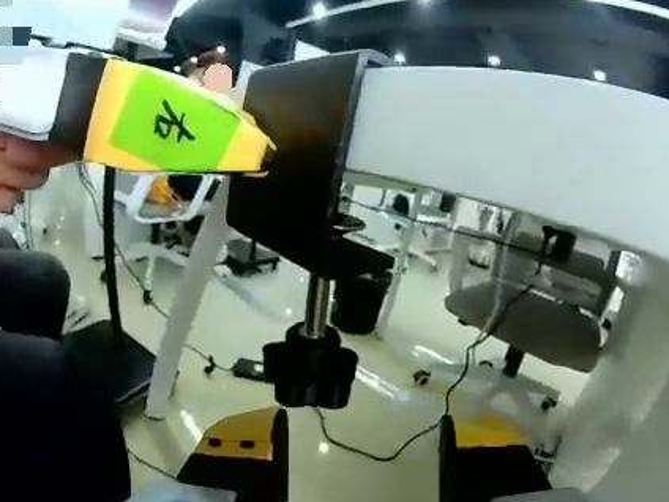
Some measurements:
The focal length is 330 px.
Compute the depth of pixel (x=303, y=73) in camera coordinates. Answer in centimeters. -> Roughly 7.8 centimeters.
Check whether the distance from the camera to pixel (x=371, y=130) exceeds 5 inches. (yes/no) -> No.
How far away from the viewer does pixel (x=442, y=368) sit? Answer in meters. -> Roughly 1.264 meters.
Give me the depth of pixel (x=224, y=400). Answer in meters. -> 0.900 meters from the camera.
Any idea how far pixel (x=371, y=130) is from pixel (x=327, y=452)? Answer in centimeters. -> Roughly 90.6 centimeters in a straight line.
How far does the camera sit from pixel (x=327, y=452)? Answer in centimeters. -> About 77.7 centimeters from the camera.
